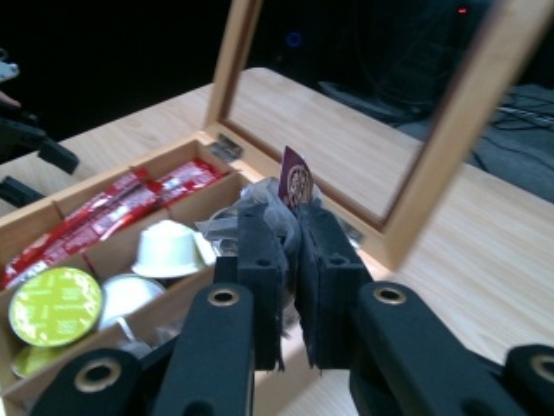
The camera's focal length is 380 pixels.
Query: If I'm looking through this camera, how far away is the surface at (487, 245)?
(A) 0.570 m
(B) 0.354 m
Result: B
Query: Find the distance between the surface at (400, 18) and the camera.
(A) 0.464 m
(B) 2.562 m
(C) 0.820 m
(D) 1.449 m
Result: D
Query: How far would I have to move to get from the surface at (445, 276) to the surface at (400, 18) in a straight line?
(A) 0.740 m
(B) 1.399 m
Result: B
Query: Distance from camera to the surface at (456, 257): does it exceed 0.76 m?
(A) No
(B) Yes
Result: A
